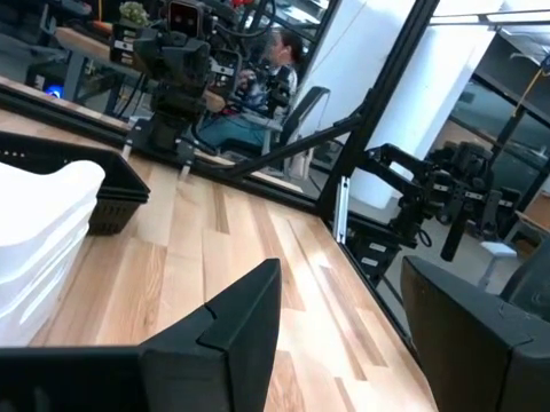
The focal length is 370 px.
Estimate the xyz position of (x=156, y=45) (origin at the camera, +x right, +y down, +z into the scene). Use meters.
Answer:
(-0.159, -0.217, 0.515)

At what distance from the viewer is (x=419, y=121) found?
4.327 m

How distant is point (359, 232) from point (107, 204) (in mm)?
609

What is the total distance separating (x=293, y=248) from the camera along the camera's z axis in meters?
0.625

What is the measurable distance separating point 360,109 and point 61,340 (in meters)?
0.678

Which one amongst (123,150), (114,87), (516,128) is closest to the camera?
(123,150)

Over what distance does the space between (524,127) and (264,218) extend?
480.7 centimetres

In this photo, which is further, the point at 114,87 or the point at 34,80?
the point at 114,87

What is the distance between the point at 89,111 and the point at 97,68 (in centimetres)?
143.5

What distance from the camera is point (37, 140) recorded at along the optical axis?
43.3 centimetres

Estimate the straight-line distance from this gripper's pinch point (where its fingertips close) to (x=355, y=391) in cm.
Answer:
31.6

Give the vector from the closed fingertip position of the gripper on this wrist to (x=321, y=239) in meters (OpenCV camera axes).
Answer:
(0.073, 0.046, 0.613)

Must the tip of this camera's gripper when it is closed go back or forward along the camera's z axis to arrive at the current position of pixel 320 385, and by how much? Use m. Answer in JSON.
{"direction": "forward", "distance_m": 0.248}

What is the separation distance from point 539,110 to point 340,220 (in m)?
4.729

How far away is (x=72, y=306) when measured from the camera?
325 millimetres

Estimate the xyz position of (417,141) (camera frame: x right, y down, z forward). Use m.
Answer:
(1.734, -0.786, 4.375)

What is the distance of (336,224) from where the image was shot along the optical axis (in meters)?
0.773

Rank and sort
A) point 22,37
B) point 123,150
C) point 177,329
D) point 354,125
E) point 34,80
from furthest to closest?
1. point 22,37
2. point 34,80
3. point 354,125
4. point 123,150
5. point 177,329

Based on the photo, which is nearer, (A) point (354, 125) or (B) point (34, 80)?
(A) point (354, 125)

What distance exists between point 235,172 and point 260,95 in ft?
5.160

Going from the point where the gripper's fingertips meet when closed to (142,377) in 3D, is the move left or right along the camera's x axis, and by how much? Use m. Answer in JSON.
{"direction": "left", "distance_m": 0.032}

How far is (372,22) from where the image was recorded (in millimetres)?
4498

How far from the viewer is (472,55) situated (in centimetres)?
405.0

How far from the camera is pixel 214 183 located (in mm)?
752

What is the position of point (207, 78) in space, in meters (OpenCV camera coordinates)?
(-0.095, -0.185, 0.547)

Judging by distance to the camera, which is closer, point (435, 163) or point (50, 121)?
point (50, 121)

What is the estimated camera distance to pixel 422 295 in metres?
0.087
